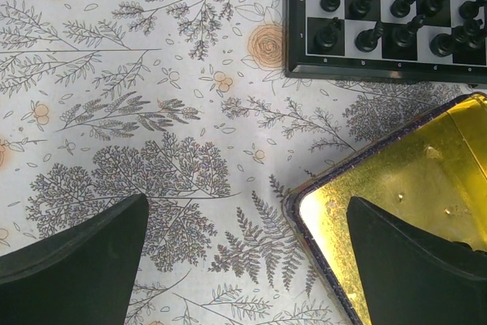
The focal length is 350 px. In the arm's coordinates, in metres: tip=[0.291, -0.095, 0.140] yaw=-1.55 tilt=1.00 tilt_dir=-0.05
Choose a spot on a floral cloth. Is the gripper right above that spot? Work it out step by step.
Floral cloth: pixel (100, 89)
Spot straight below the gripper: (232, 202)
Gap right in the picture ≈ -0.106 m
Gap up in the picture ≈ 0.089 m
Picture right, in the arm's axes = (cos(yaw), sin(yaw)) = (cos(-1.55), sin(-1.55)) = (0.021, -1.000)
Picture up, in the arm's axes = (-sin(yaw), cos(yaw)) = (1.000, 0.021)
Move = gap right · picture right + gap up · picture up = -0.106 · (0.021, -1.000) + 0.089 · (1.000, 0.021) = (0.087, 0.108) m
New position = tip + move = (0.291, -0.095) + (0.087, 0.108) = (0.378, 0.013) m
Distance to move = √(0.087² + 0.108²) = 0.139 m
Lined up (within 0.02 m)? 0.139 ≥ 0.02, so no
